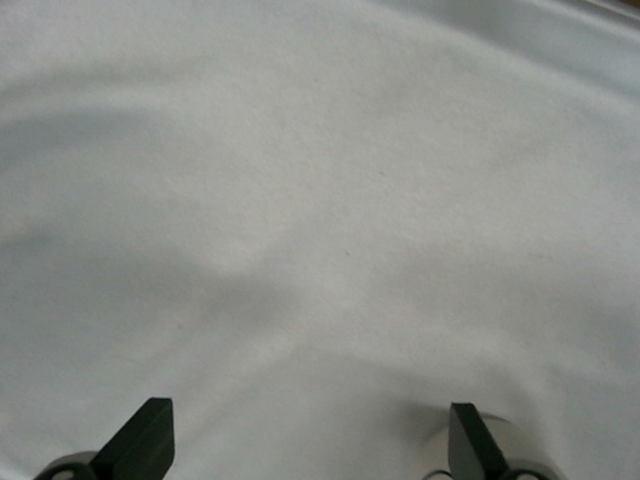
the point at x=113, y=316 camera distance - 26.6 centimetres
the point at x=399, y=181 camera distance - 25.7 centimetres
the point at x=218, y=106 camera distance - 25.4 centimetres
